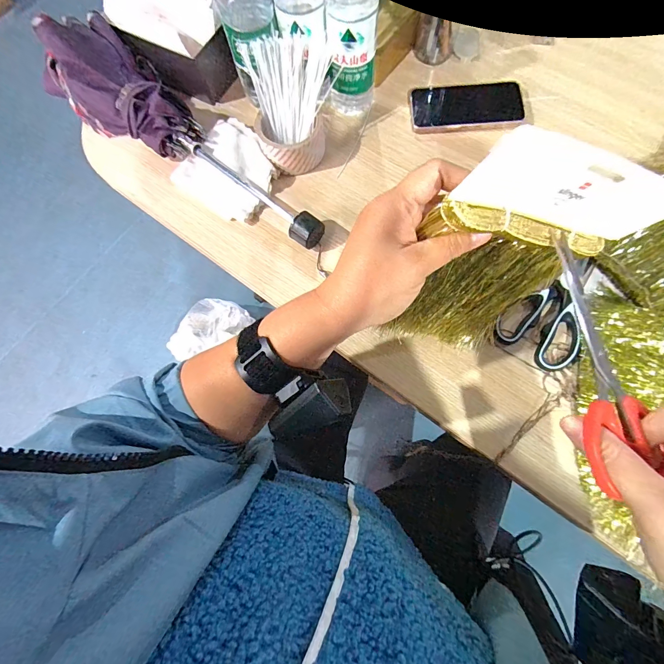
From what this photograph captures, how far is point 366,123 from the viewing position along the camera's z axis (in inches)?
19.93

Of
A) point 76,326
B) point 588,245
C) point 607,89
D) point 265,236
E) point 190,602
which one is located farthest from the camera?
point 76,326

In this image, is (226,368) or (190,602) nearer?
(190,602)

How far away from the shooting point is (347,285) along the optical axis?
23.8cm

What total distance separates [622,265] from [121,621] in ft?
1.727

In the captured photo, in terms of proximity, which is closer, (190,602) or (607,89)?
(190,602)

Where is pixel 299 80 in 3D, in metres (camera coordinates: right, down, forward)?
(-0.042, -0.322, 0.443)

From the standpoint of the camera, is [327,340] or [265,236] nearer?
[327,340]

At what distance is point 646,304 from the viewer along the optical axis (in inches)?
15.39

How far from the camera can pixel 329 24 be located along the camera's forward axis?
16.38 inches

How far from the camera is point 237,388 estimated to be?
0.878 feet

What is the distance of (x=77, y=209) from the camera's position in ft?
4.814

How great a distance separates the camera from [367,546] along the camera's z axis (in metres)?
0.237

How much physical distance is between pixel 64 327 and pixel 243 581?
1.417 m

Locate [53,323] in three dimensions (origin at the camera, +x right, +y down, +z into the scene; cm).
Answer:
(-101.3, -3.2, 125.7)

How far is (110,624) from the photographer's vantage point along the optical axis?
0.136 metres

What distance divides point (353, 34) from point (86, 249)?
53.10 inches

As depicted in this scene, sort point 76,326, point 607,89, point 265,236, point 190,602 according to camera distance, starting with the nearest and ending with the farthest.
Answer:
point 190,602 → point 265,236 → point 607,89 → point 76,326

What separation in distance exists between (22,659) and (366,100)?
62.5 cm

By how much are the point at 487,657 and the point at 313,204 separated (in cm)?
47.6

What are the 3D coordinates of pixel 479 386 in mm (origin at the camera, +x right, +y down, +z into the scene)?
(168, 62, 396)

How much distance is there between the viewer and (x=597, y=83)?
20.35 inches

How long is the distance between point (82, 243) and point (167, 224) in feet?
3.850
